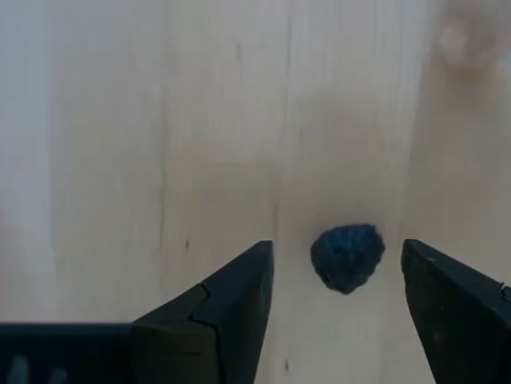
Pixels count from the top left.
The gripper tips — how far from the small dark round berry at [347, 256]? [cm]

0.7

